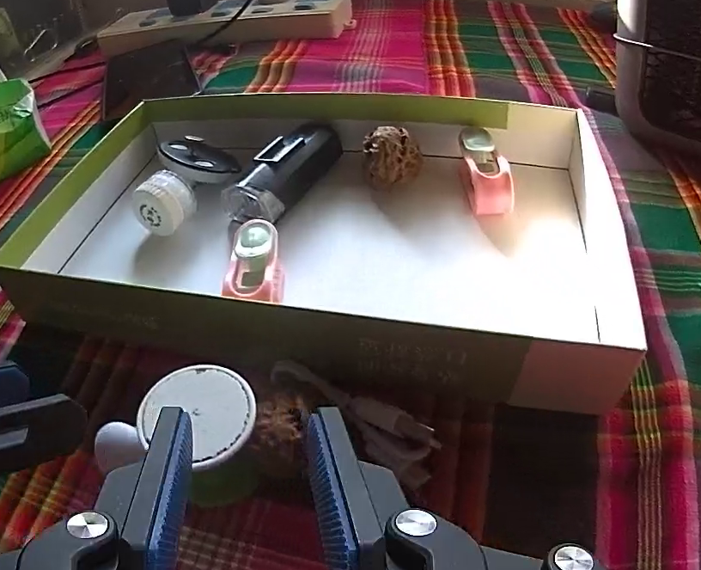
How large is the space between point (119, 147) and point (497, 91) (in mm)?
238

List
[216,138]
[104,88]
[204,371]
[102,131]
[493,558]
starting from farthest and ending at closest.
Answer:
[104,88] > [102,131] > [216,138] > [204,371] > [493,558]

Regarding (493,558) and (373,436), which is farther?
(373,436)

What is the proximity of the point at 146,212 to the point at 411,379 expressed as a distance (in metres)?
0.144

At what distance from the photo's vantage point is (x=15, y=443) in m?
0.111

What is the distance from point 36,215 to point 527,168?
238 millimetres

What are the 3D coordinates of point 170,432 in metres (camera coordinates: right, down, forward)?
(-0.037, 0.031, 0.103)

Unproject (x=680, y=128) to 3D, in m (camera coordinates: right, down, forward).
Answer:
(0.197, -0.088, 0.255)

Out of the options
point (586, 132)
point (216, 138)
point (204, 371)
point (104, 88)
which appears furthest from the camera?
point (104, 88)

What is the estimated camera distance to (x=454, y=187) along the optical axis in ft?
0.821

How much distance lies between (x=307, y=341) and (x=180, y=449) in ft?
0.223

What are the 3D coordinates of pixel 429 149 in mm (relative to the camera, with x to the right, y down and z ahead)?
(42, -69, 266)

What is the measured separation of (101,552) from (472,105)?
0.240 m

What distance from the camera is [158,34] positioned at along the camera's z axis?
1.455 ft

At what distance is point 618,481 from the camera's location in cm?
14.4

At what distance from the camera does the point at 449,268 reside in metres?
0.213

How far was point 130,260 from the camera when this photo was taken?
8.95 inches

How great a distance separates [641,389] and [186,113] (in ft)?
0.861

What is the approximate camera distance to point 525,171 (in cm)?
25.7

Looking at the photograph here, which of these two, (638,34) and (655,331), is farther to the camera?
(638,34)

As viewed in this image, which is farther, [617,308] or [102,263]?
[102,263]

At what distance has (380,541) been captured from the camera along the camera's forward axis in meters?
0.077

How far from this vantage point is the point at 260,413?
14.6cm
